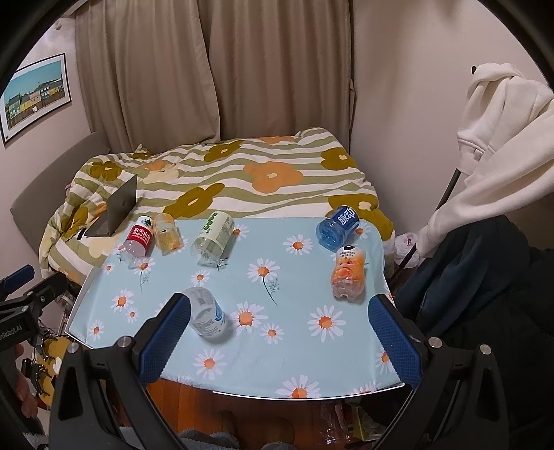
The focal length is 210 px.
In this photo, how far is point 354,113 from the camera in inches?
51.41

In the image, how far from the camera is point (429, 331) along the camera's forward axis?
0.286 m

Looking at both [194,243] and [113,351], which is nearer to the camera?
[113,351]

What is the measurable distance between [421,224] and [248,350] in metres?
0.798

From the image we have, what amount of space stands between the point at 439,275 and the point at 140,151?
2125 millimetres

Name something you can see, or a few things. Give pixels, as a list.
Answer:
- white hoodie (499,145)

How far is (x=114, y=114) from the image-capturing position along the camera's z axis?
1.155 metres

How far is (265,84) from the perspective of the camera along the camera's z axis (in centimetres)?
126.6

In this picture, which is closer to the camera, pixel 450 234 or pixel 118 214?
pixel 450 234

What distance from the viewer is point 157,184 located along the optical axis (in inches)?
41.62

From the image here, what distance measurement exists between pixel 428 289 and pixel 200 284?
42.4 centimetres

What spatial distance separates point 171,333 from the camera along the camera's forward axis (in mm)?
85

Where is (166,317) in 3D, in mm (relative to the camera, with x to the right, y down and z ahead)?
(-52, 38, 84)

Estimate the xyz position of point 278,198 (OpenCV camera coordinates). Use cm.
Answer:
(0.2, -15.9, 90.3)

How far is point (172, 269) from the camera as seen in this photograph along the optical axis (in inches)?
16.74

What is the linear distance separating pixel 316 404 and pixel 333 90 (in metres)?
1.941

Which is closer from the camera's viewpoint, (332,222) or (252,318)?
(252,318)

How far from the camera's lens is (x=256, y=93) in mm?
1307
